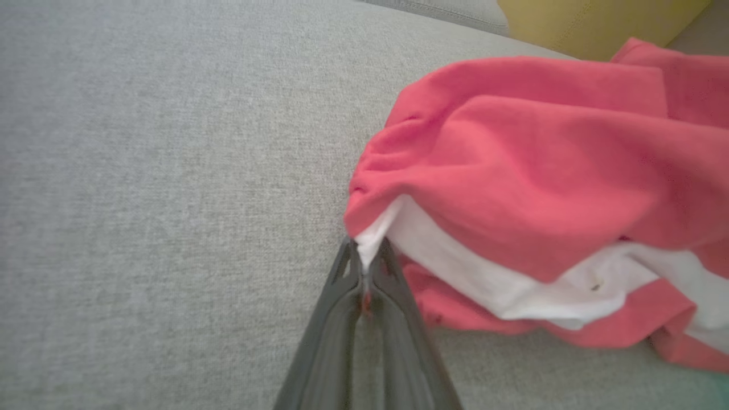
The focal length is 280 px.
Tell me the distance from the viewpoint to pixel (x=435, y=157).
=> About 10 centimeters.
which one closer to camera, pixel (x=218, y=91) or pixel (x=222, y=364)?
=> Pixel (x=222, y=364) is nearer.
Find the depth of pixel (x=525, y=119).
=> Its depth is about 9 centimeters.
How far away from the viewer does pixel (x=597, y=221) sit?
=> 7 centimeters or so.
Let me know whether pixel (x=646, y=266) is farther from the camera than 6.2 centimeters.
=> yes
